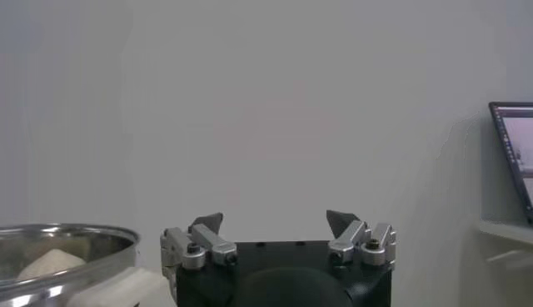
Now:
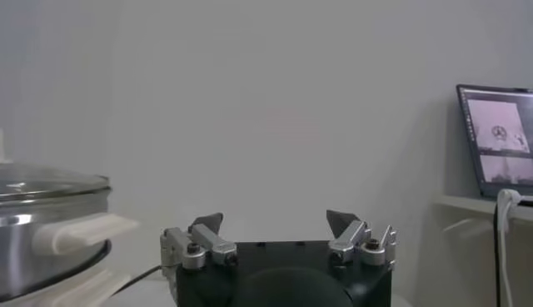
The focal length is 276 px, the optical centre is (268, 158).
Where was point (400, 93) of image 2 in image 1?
[428, 114]
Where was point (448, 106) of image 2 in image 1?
[480, 125]
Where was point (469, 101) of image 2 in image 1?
[505, 119]
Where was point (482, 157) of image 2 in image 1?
[526, 180]
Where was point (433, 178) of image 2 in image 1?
[469, 204]
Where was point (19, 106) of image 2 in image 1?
[49, 146]
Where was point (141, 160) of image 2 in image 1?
[164, 195]
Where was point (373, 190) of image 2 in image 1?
[404, 218]
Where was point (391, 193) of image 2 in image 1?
[424, 221]
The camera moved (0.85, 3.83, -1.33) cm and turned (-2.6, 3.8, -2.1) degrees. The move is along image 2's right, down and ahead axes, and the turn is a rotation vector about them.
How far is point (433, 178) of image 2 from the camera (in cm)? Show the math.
Same point in image 1: (469, 204)
Lens distortion: small
Without the rotation = (469, 204) rotated by (2.6, -3.8, 2.1) degrees = (440, 196)
Shift in y = 196 - 178 = 18 px
Pixels from centre = 196 - 158 = 38 px
Depth = (focal length * move down - pixels from centre * move ahead) / shift = (276 * 3.83 - 38 * (-1.33)) / 18 = (1057.08 - (-50.54)) / 18 = 1107.62 / 18 = 61.5 cm
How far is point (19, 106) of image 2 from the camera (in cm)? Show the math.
Same point in image 1: (49, 146)
Lens distortion: small
Without the rotation = (49, 146) rotated by (2.6, -3.8, 2.1) degrees = (17, 123)
Shift in y = 123 - 106 = 17 px
Pixels from centre = 123 - 158 = -35 px
Depth = (focal length * move down - pixels from centre * move ahead) / shift = (276 * 3.83 - (-35) * (-1.33)) / 17 = (1057.08 - 46.55) / 17 = 1010.53 / 17 = 59.4 cm
